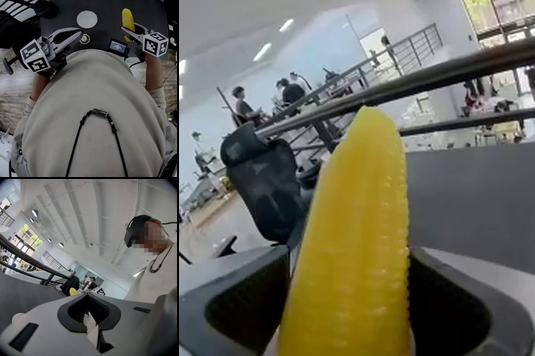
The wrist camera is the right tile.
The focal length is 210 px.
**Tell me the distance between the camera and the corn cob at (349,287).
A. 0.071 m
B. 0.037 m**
A

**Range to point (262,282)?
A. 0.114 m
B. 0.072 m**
B

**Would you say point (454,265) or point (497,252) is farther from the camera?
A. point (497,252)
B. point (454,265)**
A

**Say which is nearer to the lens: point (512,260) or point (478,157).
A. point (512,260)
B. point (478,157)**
A

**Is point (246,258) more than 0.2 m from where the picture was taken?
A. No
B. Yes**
A

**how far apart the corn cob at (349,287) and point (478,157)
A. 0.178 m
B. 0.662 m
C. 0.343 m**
B

